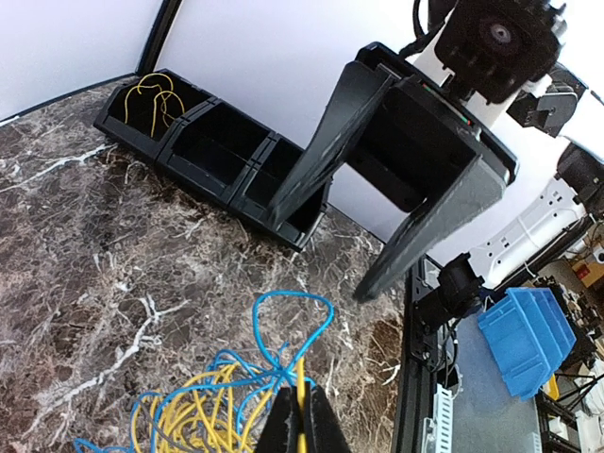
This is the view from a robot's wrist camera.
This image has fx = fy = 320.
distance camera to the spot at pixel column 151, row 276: 337 mm
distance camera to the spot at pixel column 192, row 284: 360 mm
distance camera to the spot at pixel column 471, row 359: 543 mm
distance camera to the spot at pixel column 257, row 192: 529 mm
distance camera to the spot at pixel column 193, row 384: 282 mm
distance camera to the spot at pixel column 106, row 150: 414 mm
